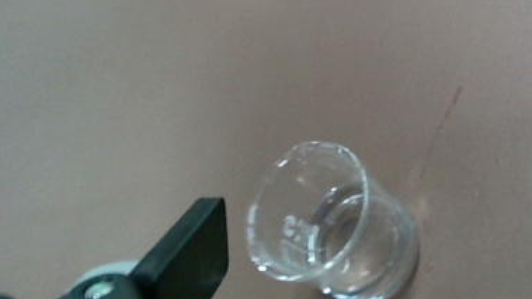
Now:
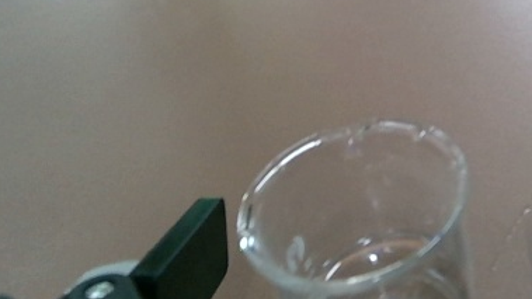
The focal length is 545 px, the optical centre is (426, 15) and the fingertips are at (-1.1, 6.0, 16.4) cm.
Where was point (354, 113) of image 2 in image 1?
[304, 62]
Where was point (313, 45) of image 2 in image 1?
out of view
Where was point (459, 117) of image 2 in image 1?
[385, 50]
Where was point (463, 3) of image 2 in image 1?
out of view
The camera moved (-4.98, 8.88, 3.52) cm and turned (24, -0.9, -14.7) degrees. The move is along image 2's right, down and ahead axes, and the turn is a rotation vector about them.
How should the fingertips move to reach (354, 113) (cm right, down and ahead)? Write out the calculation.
Same point in image 1: (304, 62)
Lens distortion: small
With the camera's turn undone = (304, 62) rotated by (-24, 0.9, 14.7) degrees = (258, 274)
Disparity in y = 274 - 113 = 161 px
Pixels from centre = 274 - 15 = 259 px
Depth = (focal length × move down - pixels from centre × move ahead) / disparity = (545 × 8.88 - 259 × 3.52) / 161 = (4839.6 - 911.68) / 161 = 3927.92 / 161 = 24.4 cm
Right of the camera = (x - centre x) × depth / focal length = (354 - 426) × 24.4 / 545 = -3.2 cm
Down from the camera = (y - centre y) × depth / focal length = (113 - 15) × 24.4 / 545 = 4.4 cm
From the fingertips = (right, down, depth) - fingertips = (-3.2, 4.4, 24.4) - (-1.1, 6.0, 16.4) = (-2.1, -1.6, 8.0) cm
Is that point where the fingertips would close? no
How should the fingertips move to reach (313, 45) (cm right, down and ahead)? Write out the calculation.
Same point in image 1: out of view, so can't triangulate
Depth by eye ≈ 30.7 cm
Right of the camera = (x - centre x) × depth / focal length = (313 - 426) × 30.7 / 545 = -6.4 cm
Down from the camera = (y - centre y) × depth / focal length = (45 - 15) × 30.7 / 545 = 1.7 cm
From the fingertips = (right, down, depth) - fingertips = (-6.4, 1.7, 30.7) - (-1.1, 6.0, 16.4) = (-5.3, -4.3, 14.3) cm
Is that point where the fingertips would close? no
